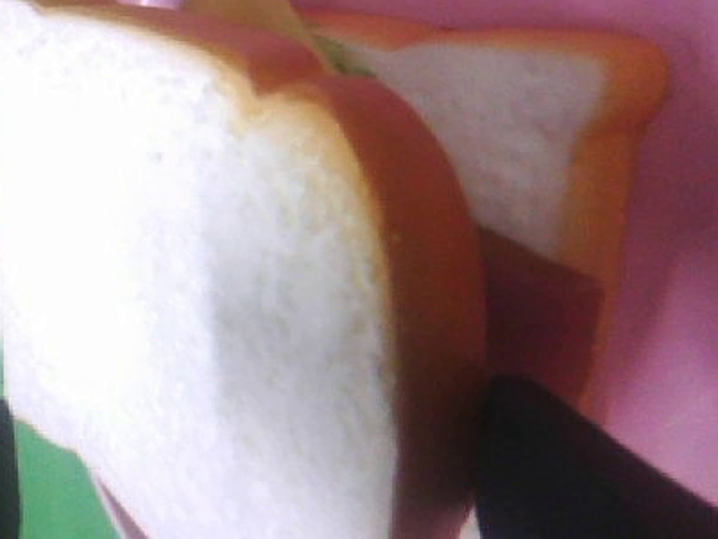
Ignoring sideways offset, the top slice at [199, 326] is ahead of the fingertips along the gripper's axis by 0.024 m.
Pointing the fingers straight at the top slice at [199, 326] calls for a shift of 0.005 m to the left and 0.007 m up.
